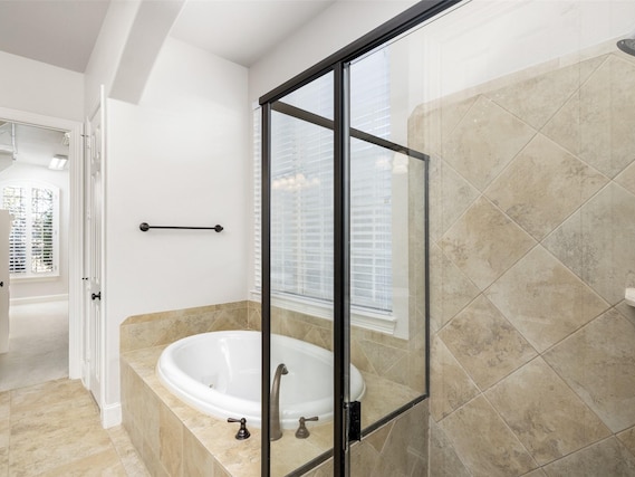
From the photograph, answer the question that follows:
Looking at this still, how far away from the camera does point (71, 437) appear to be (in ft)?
7.20

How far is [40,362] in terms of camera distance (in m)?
3.50

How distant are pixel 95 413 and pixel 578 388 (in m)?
2.91

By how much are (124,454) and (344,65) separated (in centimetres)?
237

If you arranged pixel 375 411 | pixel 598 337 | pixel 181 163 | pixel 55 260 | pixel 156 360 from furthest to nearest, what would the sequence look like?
pixel 55 260 → pixel 181 163 → pixel 156 360 → pixel 375 411 → pixel 598 337

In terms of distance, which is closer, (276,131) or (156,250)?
(276,131)

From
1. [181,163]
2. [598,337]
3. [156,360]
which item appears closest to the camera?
[598,337]

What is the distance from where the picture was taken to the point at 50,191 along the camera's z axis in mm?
7210

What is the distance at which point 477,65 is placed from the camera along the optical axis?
3.43 ft

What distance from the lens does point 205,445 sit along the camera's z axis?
1.35 m

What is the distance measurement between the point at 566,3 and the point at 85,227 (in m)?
3.48

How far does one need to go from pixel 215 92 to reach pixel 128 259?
1522 mm

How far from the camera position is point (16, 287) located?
22.0ft

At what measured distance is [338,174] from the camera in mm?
1016

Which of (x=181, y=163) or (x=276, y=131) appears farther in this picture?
(x=181, y=163)

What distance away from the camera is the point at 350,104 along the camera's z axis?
1.02 metres

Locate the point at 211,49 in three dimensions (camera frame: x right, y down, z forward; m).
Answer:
(-0.86, -1.53, 2.81)

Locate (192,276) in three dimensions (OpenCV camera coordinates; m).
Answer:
(-0.99, 0.30, 2.78)

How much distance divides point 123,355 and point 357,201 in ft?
7.10

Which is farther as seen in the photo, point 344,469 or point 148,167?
point 148,167

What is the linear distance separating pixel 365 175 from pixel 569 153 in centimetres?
56

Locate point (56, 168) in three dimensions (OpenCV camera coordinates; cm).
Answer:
(-515, -139, 698)

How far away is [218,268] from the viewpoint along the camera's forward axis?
2925mm
